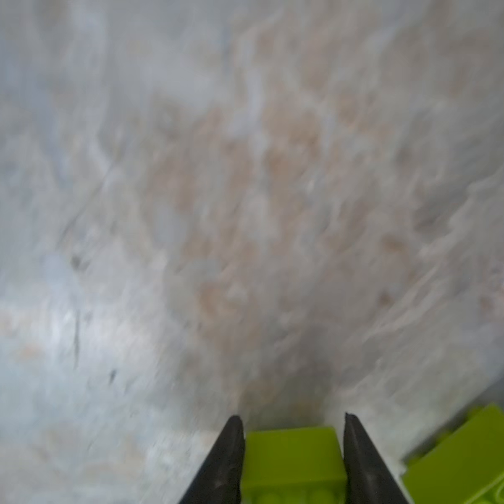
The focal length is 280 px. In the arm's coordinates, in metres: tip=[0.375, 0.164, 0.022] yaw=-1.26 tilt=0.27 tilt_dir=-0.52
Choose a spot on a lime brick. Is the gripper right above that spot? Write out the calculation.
Lime brick: pixel (293, 458)
Going straight down, the gripper lands at: (290, 428)
Gap right in the picture: about -0.002 m
Gap up in the picture: about 0.003 m
Picture right, in the arm's axes = (cos(yaw), sin(yaw)) = (cos(-1.26), sin(-1.26)) = (0.306, -0.952)
Picture up, in the arm's axes = (-sin(yaw), cos(yaw)) = (0.952, 0.306)
Move = gap right * picture right + gap up * picture up = -0.002 * (0.306, -0.952) + 0.003 * (0.952, 0.306) = (0.002, 0.003) m
Target = tip + move = (0.375, 0.164) + (0.002, 0.003) = (0.377, 0.167) m
Length of the move = sqrt(0.002^2 + 0.003^2) = 0.004 m
Lined up (within 0.02 m)? 0.004 < 0.02, so yes
